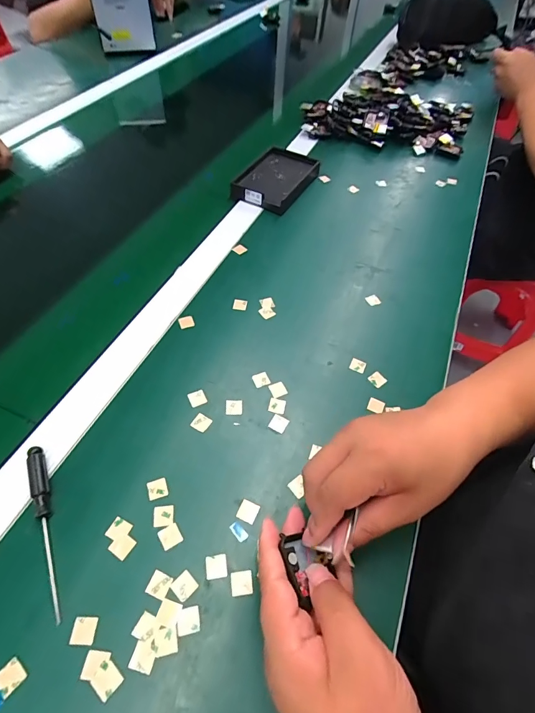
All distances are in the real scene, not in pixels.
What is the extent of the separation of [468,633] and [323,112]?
817 mm

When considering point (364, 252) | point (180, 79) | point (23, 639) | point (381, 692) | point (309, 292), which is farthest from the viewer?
point (180, 79)

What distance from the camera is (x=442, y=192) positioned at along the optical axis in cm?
63.9

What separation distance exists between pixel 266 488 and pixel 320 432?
0.074 metres

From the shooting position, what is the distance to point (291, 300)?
0.457m

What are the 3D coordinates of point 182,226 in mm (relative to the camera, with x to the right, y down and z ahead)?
(-118, -182, 529)

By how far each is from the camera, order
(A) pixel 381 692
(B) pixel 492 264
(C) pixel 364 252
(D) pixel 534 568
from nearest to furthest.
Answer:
(A) pixel 381 692
(D) pixel 534 568
(C) pixel 364 252
(B) pixel 492 264

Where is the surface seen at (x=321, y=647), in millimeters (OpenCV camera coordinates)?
(31, 165, 215)

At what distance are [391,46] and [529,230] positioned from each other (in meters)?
0.683

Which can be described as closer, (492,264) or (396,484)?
(396,484)

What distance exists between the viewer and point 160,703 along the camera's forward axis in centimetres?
24.5

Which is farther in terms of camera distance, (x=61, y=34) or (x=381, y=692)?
(x=61, y=34)

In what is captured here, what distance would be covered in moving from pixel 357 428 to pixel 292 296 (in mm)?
229

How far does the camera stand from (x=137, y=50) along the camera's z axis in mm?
913

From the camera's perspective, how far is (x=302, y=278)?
0.479 meters

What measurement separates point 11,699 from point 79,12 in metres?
1.188

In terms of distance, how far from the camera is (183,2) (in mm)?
1270

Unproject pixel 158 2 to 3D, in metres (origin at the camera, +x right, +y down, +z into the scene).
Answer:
(-0.320, -1.036, 1.112)

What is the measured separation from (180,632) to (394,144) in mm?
787

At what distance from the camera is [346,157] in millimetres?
675

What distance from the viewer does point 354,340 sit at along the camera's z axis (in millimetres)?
438

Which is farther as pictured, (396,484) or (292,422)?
(292,422)

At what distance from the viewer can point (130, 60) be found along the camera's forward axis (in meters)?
0.925
